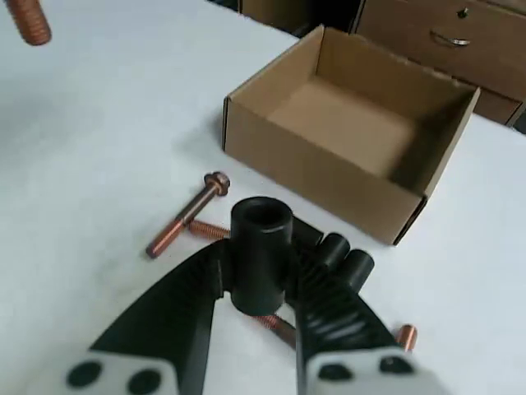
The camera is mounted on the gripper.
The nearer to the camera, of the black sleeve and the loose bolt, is the black sleeve.
